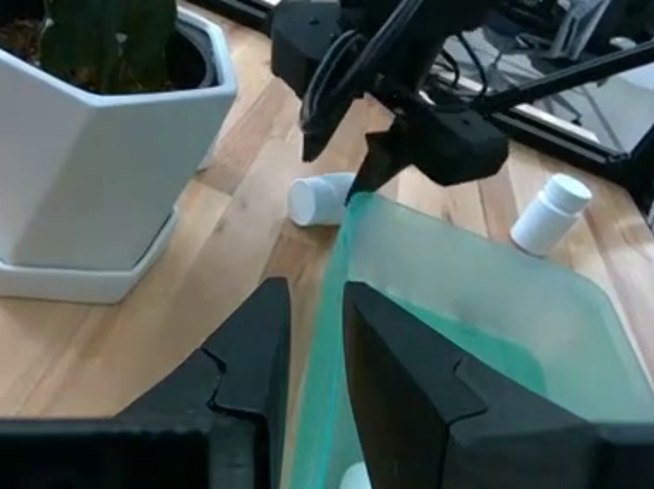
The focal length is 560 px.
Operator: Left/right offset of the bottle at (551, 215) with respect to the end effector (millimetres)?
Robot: Right: 234 millimetres.
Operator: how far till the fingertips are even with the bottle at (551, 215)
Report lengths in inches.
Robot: 14.2 inches.
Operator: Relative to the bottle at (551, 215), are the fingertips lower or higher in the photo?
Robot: Lower.
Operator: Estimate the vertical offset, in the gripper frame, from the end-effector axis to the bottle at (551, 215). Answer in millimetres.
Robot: Down: 111 millimetres.
